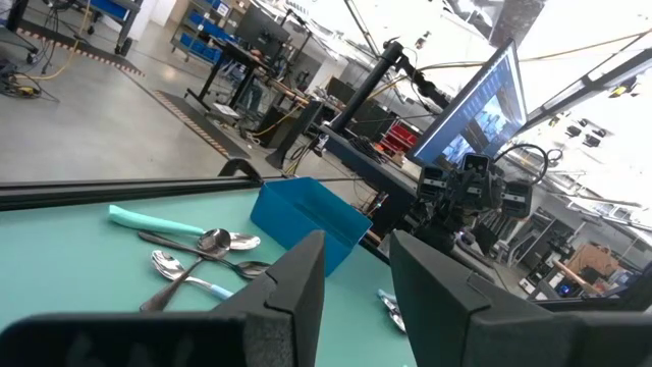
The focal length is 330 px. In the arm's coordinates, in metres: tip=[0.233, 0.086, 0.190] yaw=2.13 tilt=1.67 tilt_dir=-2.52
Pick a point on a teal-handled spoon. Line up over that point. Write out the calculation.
Teal-handled spoon: pixel (153, 220)
Spot straight below the gripper: below the picture
Offset right in the picture: about -0.135 m
Offset up in the picture: about 0.260 m
Picture right, in the arm's axes = (cos(yaw), sin(yaw)) = (cos(2.13), sin(2.13)) = (-0.531, 0.848)
Picture up, in the arm's axes = (-sin(yaw), cos(yaw)) = (-0.848, -0.531)
Move = offset right * picture right + offset up * picture up = -0.135 * (-0.531, 0.848) + 0.260 * (-0.848, -0.531) = (-0.149, -0.253) m
Goal = tip + move = (0.233, 0.086) + (-0.149, -0.253) = (0.084, -0.167) m
Length of the move = sqrt((-0.149)^2 + (-0.253)^2) = 0.294 m
Already lined up (within 0.02 m)? 0.294 >= 0.02, so no
